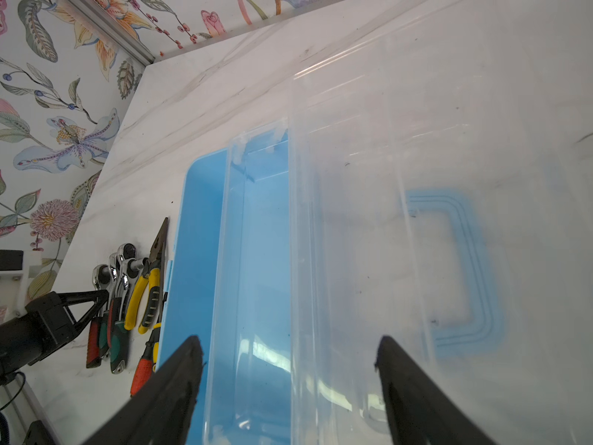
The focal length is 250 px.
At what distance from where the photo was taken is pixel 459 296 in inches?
8.29

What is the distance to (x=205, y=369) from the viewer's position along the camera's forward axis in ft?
0.853

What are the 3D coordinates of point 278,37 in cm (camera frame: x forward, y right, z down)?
(40.9, -3.2, -29.5)

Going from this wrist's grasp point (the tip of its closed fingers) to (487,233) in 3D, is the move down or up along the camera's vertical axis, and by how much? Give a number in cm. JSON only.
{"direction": "up", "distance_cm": 3.8}

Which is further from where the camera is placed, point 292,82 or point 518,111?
point 292,82

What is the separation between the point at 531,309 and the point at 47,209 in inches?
32.77

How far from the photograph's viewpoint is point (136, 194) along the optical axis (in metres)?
0.477

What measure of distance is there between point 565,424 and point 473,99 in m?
0.242

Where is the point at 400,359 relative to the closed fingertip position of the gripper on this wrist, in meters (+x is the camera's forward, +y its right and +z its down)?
(-0.013, 0.038, -0.005)

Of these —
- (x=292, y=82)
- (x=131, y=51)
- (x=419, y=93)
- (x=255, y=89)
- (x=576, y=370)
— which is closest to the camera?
(x=576, y=370)

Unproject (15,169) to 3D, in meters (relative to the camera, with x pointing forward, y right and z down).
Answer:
(0.497, -0.595, -0.105)

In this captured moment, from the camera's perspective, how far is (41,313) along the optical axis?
0.317 metres

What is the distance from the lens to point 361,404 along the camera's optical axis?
0.222m

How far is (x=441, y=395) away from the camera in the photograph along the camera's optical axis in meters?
0.069

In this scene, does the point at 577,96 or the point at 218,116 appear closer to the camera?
the point at 577,96

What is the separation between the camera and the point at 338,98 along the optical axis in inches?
12.52

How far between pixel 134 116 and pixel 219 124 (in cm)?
31.5

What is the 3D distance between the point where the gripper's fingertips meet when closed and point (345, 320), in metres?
0.161

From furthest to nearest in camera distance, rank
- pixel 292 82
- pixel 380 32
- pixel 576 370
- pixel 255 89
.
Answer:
pixel 255 89 > pixel 292 82 > pixel 380 32 > pixel 576 370

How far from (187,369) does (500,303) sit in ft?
0.730

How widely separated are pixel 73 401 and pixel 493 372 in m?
0.563

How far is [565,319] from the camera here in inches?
7.17

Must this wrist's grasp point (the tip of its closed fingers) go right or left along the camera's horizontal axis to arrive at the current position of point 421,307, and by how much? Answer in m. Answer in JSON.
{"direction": "right", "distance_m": 0.111}

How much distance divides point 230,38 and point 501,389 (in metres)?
0.625

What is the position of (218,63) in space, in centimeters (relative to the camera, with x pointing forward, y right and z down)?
(47.3, -15.6, -29.4)

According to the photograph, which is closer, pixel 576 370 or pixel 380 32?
pixel 576 370

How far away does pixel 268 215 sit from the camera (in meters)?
0.314
